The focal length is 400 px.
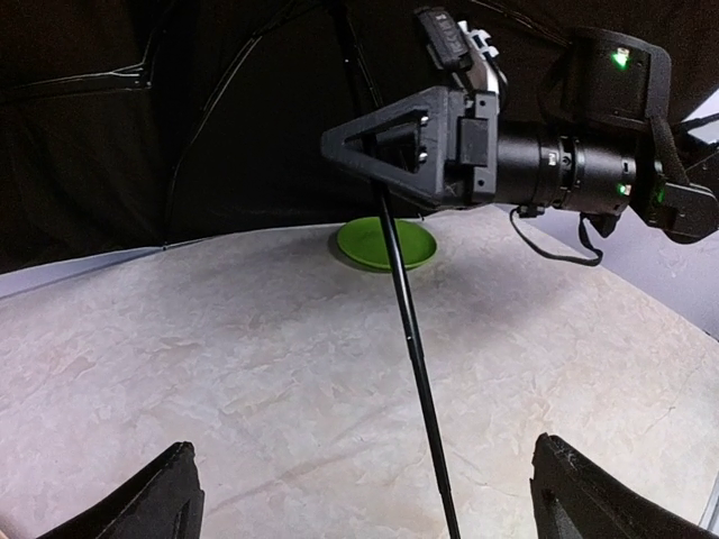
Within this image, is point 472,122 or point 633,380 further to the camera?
point 633,380

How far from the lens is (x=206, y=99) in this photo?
38.8cm

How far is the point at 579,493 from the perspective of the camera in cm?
6.8

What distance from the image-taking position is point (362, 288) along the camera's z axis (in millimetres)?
513

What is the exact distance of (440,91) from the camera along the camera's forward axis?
0.206 meters

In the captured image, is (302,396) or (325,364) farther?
(325,364)

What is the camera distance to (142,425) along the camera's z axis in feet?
0.997

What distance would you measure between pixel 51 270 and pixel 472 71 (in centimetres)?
59.6

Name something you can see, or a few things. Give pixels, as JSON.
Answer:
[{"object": "plate", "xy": [382, 241]}, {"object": "shaft", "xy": [418, 359]}]

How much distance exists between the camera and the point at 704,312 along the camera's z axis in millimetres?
528

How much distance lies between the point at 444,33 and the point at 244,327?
35.5 centimetres

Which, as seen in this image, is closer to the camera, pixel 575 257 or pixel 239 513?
pixel 239 513

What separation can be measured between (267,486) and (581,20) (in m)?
0.534

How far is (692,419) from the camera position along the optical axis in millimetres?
331

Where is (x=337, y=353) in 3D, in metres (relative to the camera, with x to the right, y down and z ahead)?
(-0.024, 0.087, 0.411)

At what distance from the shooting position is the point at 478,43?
0.727 ft

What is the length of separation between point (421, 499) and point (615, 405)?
0.247m

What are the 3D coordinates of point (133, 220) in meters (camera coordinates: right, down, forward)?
(-0.286, -0.062, 0.442)
